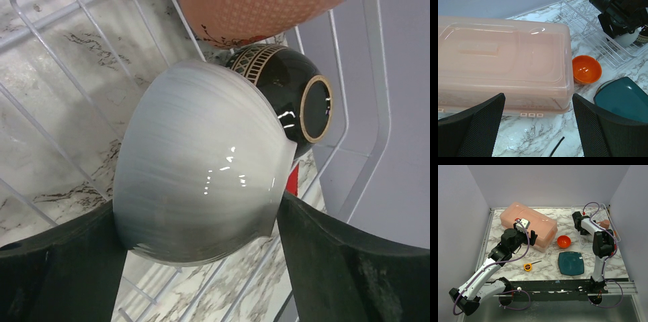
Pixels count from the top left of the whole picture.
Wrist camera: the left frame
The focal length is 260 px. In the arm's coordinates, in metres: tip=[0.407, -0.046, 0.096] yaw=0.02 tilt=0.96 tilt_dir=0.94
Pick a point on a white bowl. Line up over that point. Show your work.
White bowl: at (201, 161)
Going straight down, the gripper lands at: (205, 197)
Gap right in the picture ≈ -0.028 m
Gap up in the picture ≈ 0.028 m
Picture right, in the arm's axes = (cos(yaw), sin(yaw)) = (cos(0.02), sin(0.02)) = (1.000, 0.020)
Picture up, in the arm's axes = (-sin(yaw), cos(yaw)) = (-0.020, 1.000)
Move = gap right · picture right + gap up · picture up = -0.028 · (1.000, 0.020) + 0.028 · (-0.020, 1.000) = (-0.029, 0.027) m
New position = tip + move = (0.407, -0.046) + (-0.029, 0.027) = (0.378, -0.019) m
Distance to move = √((-0.029)² + 0.027²) = 0.040 m
Lined up before moving (within 0.02 m)? 0.040 ≥ 0.02, so no
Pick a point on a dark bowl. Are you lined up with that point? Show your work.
Dark bowl: at (289, 87)
Going straight down, the gripper lands at: (205, 197)
Gap right in the picture ≈ 0.078 m
Gap up in the picture ≈ 0.065 m
Picture right, in the arm's axes = (cos(yaw), sin(yaw)) = (cos(0.02), sin(0.02)) = (1.000, 0.020)
Picture up, in the arm's axes = (-sin(yaw), cos(yaw)) = (-0.020, 1.000)
Move = gap right · picture right + gap up · picture up = 0.078 · (1.000, 0.020) + 0.065 · (-0.020, 1.000) = (0.077, 0.067) m
New position = tip + move = (0.407, -0.046) + (0.077, 0.067) = (0.484, 0.021) m
Distance to move = √(0.077² + 0.067²) = 0.102 m
Lined up (within 0.02 m)? 0.102 ≥ 0.02, so no
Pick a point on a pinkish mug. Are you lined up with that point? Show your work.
Pinkish mug: at (255, 16)
Going straight down, the gripper lands at: (205, 197)
Gap right in the picture ≈ 0.042 m
Gap up in the picture ≈ 0.104 m
Picture right, in the arm's axes = (cos(yaw), sin(yaw)) = (cos(0.02), sin(0.02)) = (1.000, 0.020)
Picture up, in the arm's axes = (-sin(yaw), cos(yaw)) = (-0.020, 1.000)
Move = gap right · picture right + gap up · picture up = 0.042 · (1.000, 0.020) + 0.104 · (-0.020, 1.000) = (0.040, 0.105) m
New position = tip + move = (0.407, -0.046) + (0.040, 0.105) = (0.447, 0.059) m
Distance to move = √(0.040² + 0.105²) = 0.112 m
Lined up (within 0.02 m)? 0.112 ≥ 0.02, so no
